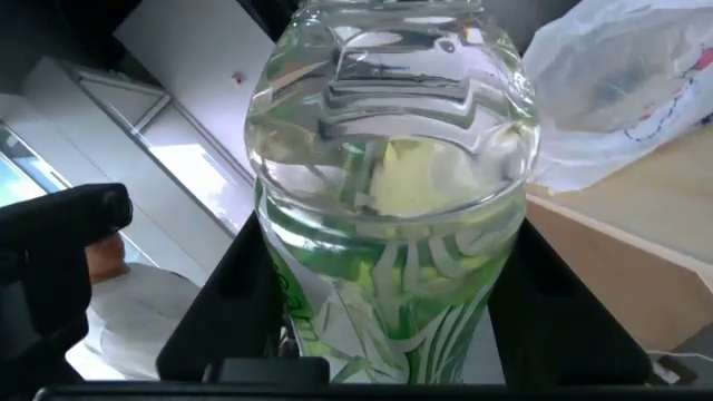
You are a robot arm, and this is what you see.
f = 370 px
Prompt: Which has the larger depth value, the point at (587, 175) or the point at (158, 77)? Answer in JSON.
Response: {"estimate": "point at (158, 77)"}

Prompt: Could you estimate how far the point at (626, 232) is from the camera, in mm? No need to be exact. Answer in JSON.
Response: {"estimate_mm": 343}

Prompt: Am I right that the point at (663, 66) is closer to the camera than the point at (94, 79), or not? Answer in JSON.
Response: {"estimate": true}

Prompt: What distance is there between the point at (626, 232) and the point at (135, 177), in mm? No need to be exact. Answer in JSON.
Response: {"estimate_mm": 1899}

